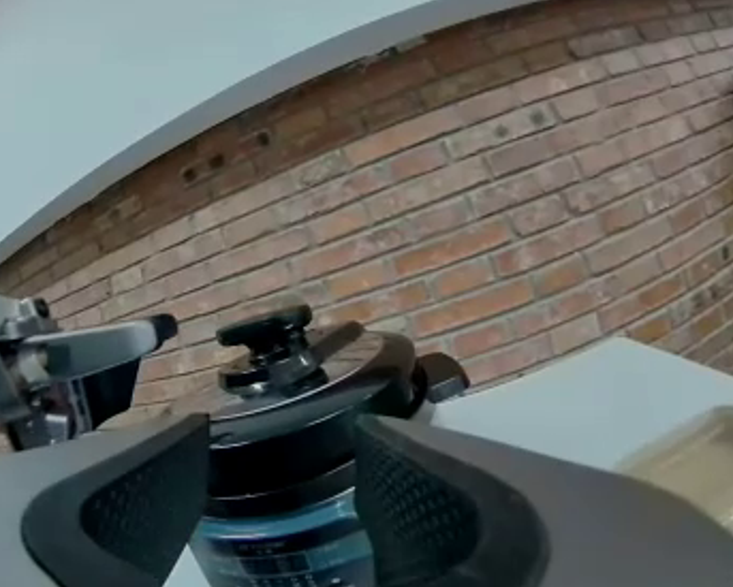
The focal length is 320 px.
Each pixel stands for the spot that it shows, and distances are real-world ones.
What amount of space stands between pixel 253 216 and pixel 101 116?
41.7cm

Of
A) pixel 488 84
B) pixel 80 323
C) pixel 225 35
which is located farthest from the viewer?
pixel 80 323

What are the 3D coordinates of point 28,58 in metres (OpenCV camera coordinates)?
(-0.949, -0.703, 0.459)

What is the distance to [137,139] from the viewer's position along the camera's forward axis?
476 mm

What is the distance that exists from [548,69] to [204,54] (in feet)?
2.285

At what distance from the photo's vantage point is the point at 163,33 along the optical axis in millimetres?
452

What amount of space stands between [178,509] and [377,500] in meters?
0.067

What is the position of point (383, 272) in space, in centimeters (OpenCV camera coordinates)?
(3.3, -4.0, 62.2)

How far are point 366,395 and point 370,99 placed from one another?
1.963ft

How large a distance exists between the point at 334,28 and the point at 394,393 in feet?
1.851

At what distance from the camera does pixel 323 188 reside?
613mm

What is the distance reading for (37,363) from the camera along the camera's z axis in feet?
0.461

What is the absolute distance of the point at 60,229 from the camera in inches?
25.40

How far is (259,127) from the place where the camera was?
60.5 cm

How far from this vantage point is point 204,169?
61.6cm

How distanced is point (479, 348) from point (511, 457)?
22.48 inches

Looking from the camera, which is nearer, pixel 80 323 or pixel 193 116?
pixel 193 116

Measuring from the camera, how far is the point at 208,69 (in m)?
0.459

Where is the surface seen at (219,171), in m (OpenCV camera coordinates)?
(-0.311, -0.267, 0.616)

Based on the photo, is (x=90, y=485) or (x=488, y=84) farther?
(x=488, y=84)

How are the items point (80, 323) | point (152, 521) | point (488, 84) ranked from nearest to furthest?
point (152, 521) → point (488, 84) → point (80, 323)

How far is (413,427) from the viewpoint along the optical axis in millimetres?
109
